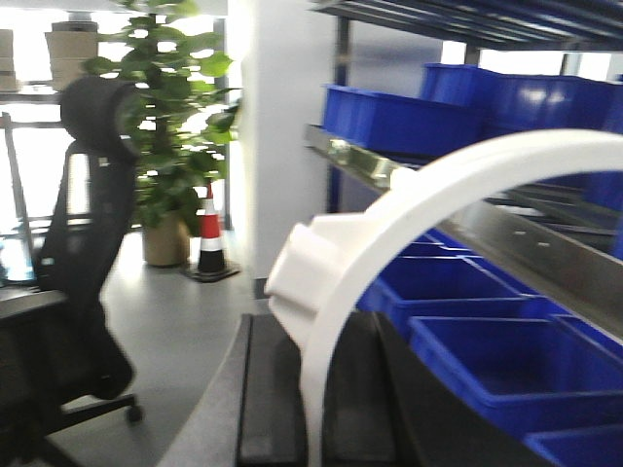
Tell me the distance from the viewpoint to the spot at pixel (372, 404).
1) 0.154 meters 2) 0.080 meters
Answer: 2
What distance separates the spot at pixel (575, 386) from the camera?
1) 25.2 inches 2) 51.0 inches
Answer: 2
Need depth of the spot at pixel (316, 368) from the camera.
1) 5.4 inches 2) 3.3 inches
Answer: 2
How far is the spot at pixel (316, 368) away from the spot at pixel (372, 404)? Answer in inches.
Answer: 0.4 inches.
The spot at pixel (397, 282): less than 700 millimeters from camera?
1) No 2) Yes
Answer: 1
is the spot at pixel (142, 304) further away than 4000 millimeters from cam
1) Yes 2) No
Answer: 2
